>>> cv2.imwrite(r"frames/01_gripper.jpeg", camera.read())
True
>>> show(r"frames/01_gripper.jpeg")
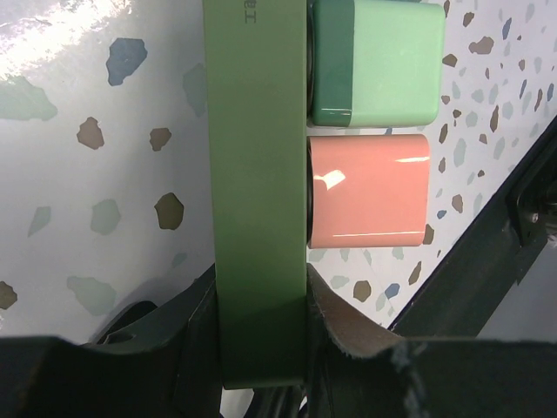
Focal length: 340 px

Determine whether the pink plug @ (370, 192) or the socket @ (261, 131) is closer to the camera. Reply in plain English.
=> The socket is closer.
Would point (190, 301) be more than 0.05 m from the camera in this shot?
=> Yes
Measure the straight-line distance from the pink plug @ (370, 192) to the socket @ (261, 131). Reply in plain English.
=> They're about 0.045 m apart.
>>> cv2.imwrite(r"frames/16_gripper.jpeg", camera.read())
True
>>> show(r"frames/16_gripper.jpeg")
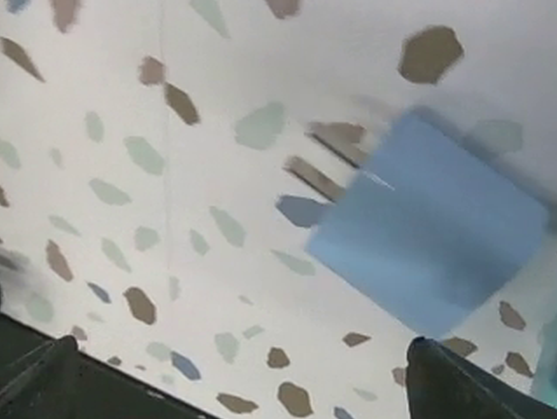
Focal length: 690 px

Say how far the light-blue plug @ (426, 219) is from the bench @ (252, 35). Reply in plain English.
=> Straight line: 0.067 m.
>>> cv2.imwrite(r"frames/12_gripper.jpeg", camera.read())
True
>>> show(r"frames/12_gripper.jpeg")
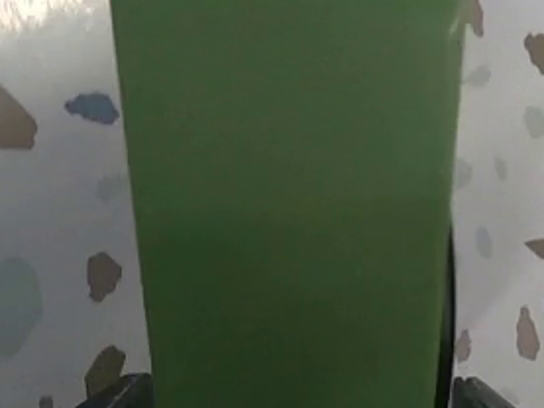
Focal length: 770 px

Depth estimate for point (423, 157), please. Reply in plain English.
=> I'd say 0.081 m.
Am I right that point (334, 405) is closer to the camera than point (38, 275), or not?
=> Yes
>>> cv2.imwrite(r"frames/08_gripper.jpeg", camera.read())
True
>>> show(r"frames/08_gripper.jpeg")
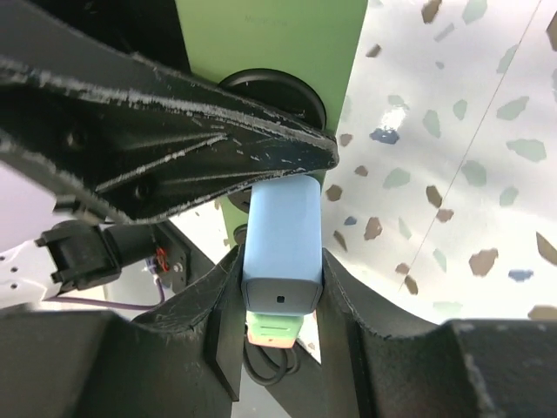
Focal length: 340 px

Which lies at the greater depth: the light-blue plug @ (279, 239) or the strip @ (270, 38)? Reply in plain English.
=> The more distant is the light-blue plug.
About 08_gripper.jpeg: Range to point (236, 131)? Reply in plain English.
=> The depth is 0.100 m.
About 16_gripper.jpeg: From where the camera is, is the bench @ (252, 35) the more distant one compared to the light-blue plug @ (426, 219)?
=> Yes
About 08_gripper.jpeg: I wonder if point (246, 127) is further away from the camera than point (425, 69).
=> No
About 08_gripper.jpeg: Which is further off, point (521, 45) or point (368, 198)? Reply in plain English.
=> The farther one is point (368, 198).
